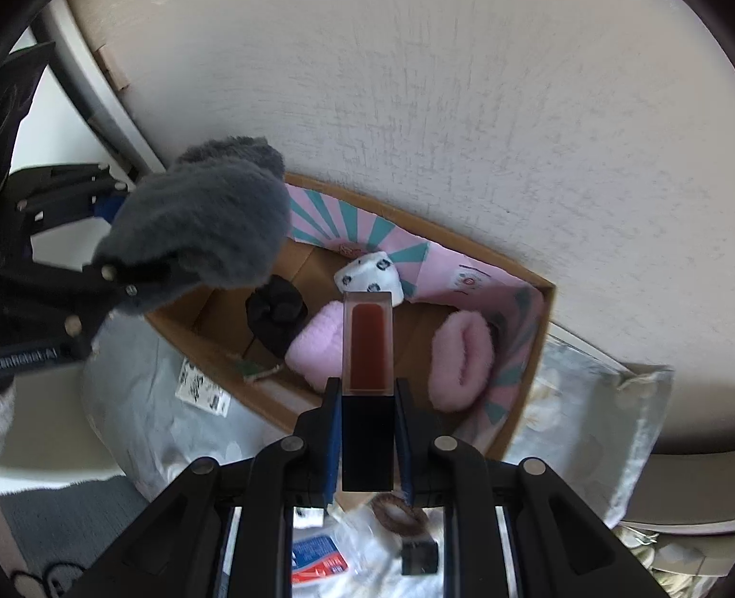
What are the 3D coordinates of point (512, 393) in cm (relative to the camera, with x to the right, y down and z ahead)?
(9.2, 5.9, 16.3)

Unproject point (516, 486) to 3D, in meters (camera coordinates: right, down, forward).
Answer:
(0.041, 0.050, 0.060)

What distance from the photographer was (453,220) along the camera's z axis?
19.0cm

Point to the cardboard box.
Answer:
(523, 407)

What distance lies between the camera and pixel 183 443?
0.244m

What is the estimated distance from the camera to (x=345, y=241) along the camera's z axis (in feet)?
0.897

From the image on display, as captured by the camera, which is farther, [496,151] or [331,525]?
[331,525]

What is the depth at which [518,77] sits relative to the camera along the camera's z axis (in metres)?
0.088

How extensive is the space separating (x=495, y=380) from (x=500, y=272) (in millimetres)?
77

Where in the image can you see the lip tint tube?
(367, 363)

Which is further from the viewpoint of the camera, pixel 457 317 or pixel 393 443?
pixel 457 317

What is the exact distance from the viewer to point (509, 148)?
0.124 metres

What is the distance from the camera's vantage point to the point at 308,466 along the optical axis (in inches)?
2.73

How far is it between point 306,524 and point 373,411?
168 millimetres

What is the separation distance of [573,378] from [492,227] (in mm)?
189

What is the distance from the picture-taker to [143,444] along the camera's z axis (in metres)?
0.243

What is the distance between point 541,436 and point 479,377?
0.111m

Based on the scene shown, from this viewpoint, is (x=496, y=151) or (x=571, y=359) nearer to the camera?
(x=496, y=151)

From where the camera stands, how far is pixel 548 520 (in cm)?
4.3
